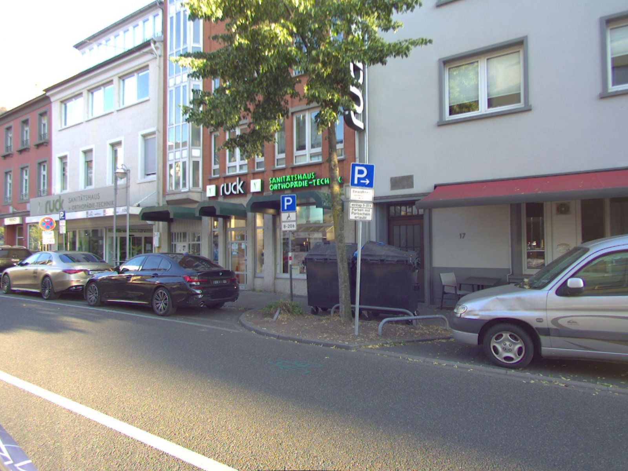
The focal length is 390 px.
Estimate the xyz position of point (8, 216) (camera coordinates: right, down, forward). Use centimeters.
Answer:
(-1901, -114, 2373)

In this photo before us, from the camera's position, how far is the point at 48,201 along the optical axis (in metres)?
18.7

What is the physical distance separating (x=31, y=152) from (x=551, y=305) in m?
26.8

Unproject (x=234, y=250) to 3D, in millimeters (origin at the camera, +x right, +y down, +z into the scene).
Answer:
(-2846, 507, 13913)

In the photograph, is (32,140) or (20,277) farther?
(32,140)

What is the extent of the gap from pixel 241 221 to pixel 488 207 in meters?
9.65

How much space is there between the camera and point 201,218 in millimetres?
14521

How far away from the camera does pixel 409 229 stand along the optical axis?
1082cm

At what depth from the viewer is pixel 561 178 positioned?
832cm

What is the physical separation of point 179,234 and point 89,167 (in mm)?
8291

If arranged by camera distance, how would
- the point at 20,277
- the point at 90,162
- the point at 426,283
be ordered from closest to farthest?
the point at 426,283
the point at 20,277
the point at 90,162

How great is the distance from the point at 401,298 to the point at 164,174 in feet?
38.7

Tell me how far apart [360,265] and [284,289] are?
4.81 m

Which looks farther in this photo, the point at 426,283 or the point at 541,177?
the point at 426,283

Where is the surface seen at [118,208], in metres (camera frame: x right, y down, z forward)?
(-7.81, -1.04, 15.40)

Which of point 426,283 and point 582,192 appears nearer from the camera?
point 582,192

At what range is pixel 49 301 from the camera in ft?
38.1

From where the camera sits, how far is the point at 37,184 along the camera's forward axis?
21.9 meters

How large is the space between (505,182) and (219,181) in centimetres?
937

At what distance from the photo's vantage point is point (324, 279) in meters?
8.76

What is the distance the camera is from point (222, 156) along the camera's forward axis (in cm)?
1413

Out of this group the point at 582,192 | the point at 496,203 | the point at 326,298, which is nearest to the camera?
the point at 582,192

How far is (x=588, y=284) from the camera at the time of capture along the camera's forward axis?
15.1 ft
